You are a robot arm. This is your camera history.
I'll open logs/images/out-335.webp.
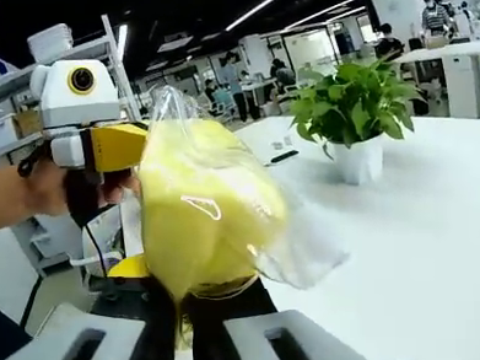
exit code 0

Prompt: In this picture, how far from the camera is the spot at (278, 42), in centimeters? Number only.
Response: 510

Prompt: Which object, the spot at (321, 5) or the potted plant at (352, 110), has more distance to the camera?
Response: spot at (321, 5)

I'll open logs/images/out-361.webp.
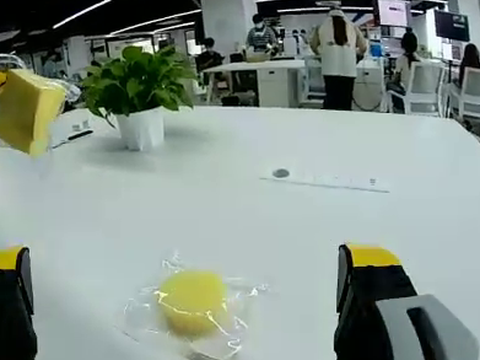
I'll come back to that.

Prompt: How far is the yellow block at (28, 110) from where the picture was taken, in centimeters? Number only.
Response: 19

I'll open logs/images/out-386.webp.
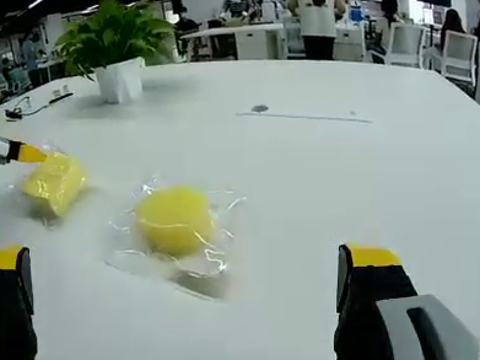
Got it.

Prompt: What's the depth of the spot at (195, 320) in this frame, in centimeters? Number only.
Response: 20

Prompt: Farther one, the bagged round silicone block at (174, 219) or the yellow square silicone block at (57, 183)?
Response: yellow square silicone block

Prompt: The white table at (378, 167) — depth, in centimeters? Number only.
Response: 36

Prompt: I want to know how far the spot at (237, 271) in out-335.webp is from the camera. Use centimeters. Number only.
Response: 8

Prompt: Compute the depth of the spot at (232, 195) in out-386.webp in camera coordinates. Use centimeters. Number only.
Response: 34

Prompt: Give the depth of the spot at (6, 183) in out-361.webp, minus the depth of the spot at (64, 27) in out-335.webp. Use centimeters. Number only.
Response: -104

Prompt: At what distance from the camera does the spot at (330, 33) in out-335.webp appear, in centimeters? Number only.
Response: 492

